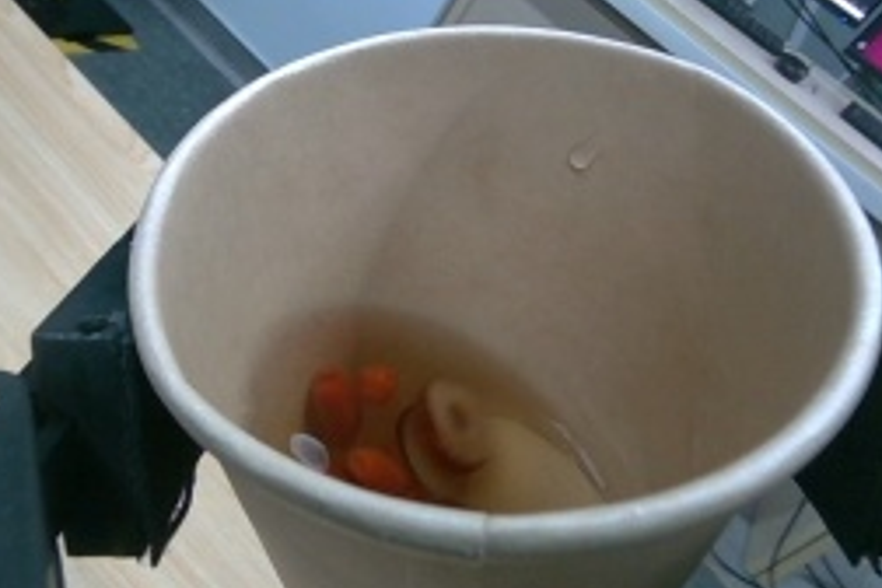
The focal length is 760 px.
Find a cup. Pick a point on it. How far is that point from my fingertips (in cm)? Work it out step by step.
Where the fingertips would meet: pixel (470, 236), depth: about 11.2 cm
Cup: pixel (523, 187), depth: about 12.0 cm
Ahead = object depth - fingertip depth = 12.0 - 11.2 = 0.8 cm
Right of the fingertips: about 0.9 cm
Down from the fingertips: about -0.7 cm
Straight-line distance = sqrt(ahead^2 + right^2 + down^2) = sqrt(0.8^2 + 0.9^2 + (-0.7)^2) = 1.4 cm
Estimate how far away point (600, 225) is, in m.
0.12
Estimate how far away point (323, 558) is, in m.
0.06
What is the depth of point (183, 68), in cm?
173.6
